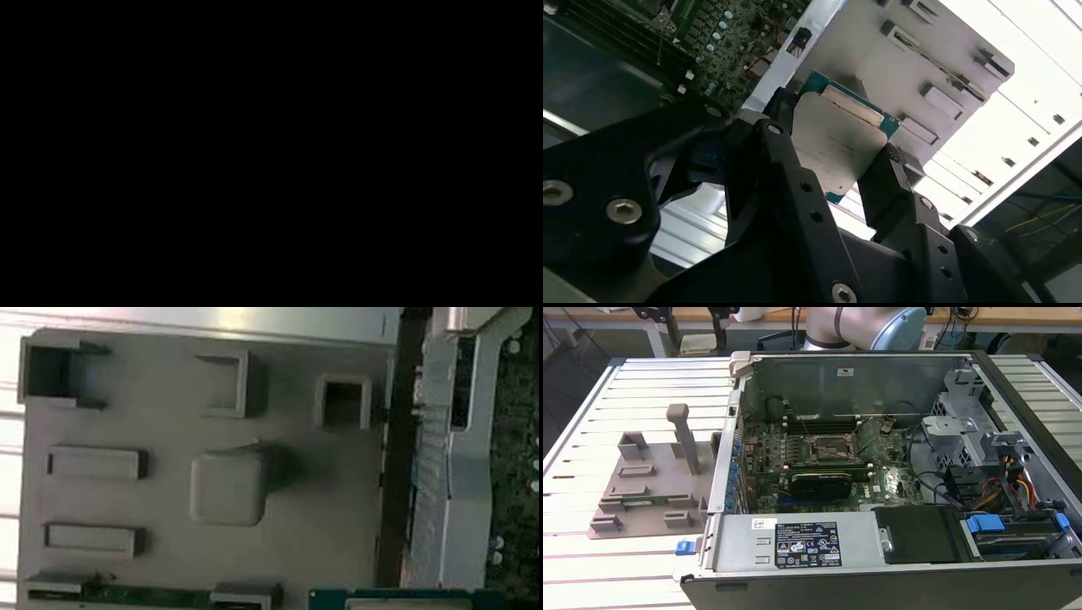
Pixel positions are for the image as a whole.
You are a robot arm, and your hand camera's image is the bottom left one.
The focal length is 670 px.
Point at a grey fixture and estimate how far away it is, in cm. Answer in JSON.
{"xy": [152, 504], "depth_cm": 40.4}
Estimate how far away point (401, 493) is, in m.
0.398
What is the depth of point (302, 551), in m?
0.408
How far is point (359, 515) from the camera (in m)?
0.408
